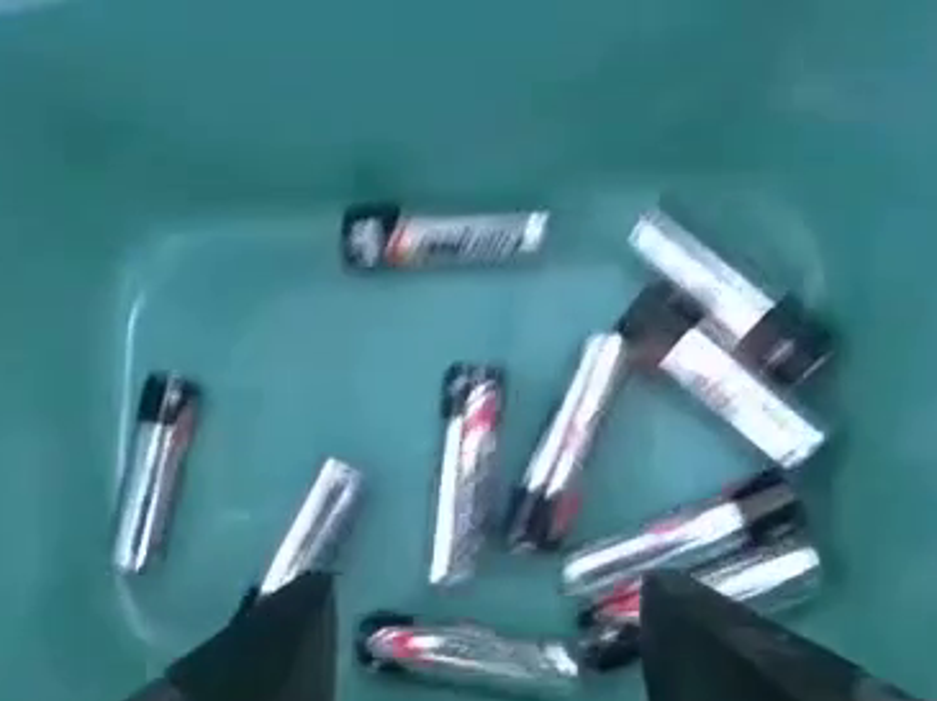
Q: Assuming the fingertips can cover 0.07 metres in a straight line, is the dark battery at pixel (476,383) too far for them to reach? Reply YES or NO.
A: YES
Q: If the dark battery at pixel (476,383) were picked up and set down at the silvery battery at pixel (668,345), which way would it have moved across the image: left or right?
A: right
